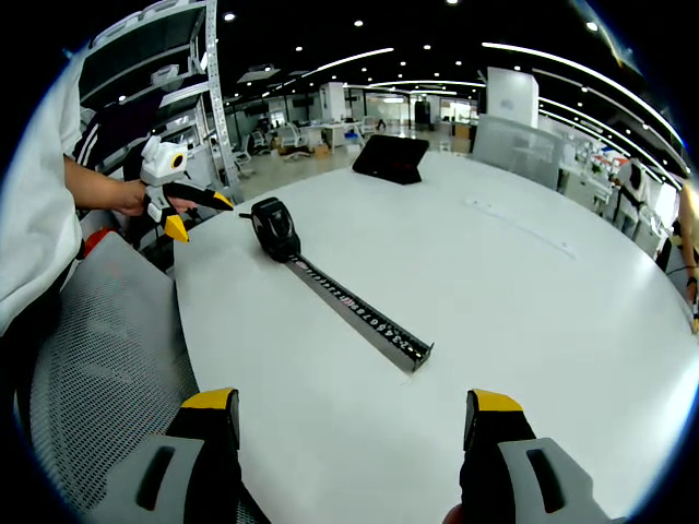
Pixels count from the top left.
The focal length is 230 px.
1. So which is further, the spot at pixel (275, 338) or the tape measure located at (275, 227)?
the tape measure located at (275, 227)
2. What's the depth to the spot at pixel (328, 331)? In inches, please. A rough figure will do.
9 in
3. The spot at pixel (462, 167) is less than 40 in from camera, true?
yes
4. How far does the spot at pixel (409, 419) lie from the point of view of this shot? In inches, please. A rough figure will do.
6 in
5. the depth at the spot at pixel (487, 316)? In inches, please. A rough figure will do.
9 in
